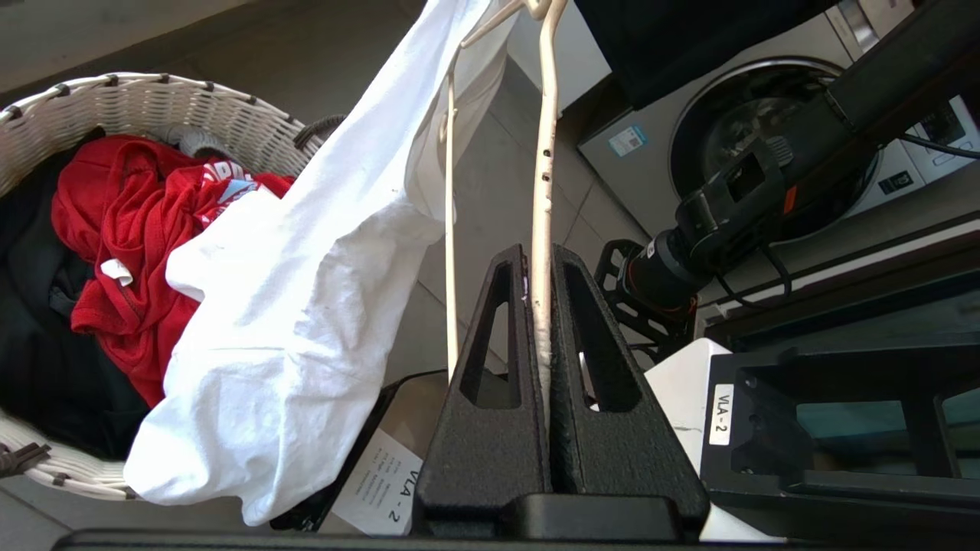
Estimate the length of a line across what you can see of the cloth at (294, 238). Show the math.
Physical size: about 17.0 cm
Edges: (226, 211), (412, 285)
Apparent size = sqrt((412 - 226)^2 + (285 - 211)^2) = 200 px
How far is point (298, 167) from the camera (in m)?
0.579
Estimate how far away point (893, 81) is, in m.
0.391
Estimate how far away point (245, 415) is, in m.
0.385
